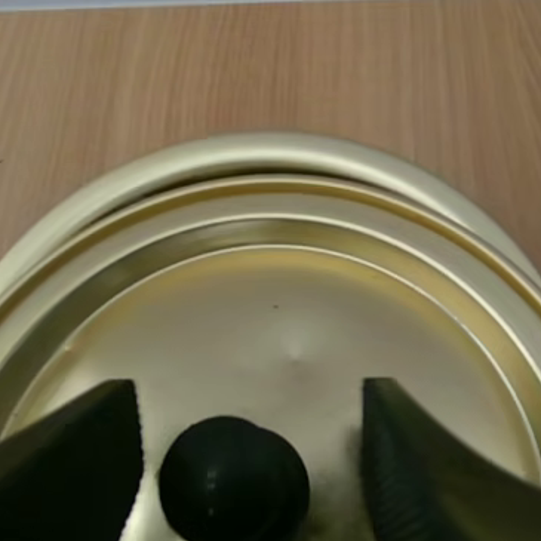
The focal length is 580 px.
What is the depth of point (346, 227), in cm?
13.9
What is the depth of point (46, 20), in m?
0.277
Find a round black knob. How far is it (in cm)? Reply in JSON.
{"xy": [231, 485], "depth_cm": 9.7}
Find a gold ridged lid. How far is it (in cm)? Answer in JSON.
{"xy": [289, 294], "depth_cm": 13.7}
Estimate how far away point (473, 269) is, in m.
0.133
